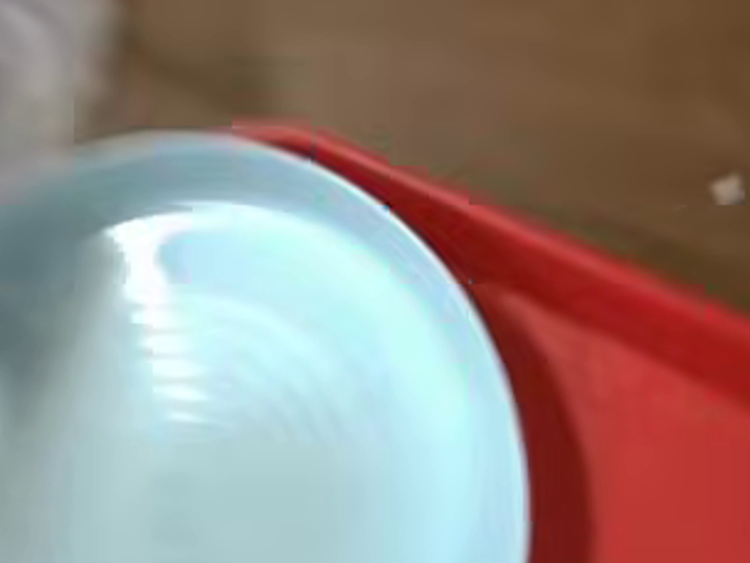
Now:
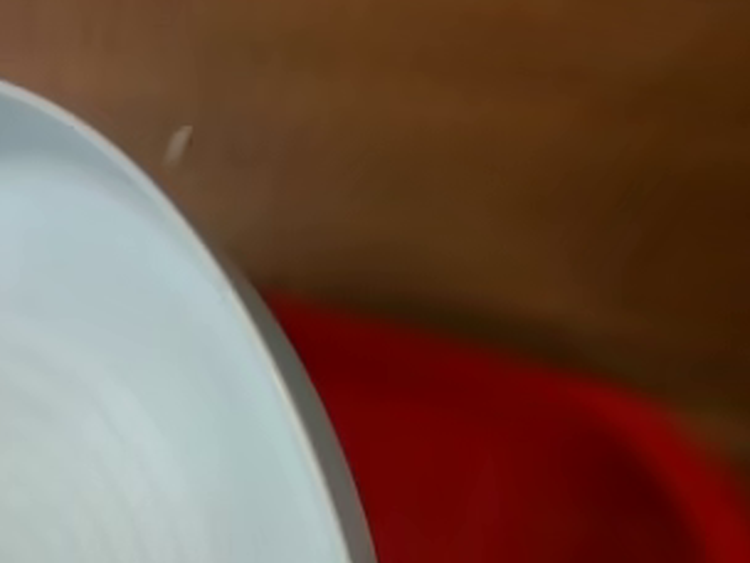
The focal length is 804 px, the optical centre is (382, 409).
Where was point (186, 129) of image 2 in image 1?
[736, 179]
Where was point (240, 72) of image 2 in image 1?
out of view
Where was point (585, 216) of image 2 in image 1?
out of view
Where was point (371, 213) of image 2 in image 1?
out of view
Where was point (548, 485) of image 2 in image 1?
out of view
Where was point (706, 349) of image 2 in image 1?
out of view
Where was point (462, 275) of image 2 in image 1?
out of view
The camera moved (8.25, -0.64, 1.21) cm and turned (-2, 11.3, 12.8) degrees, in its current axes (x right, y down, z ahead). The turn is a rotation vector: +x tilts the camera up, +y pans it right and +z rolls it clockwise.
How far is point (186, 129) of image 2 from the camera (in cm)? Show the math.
Same point in image 1: (736, 179)
Lens distortion: small
With the camera's turn undone = (736, 179) rotated by (2, -11.3, -12.8) degrees = (505, 110)
Disparity in x = 505 - 186 = 319 px
Pixels from centre = 505 - 382 = 123 px
Depth = (focal length × move right - pixels from centre × move ahead) / disparity = (804 × 8.25 - 123 × 1.21) / 319 = (6633 - 148.83) / 319 = 6484.17 / 319 = 20.3 cm
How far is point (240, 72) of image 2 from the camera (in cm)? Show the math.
Same point in image 1: out of view, so can't triangulate
Depth ≈ 19.7 cm
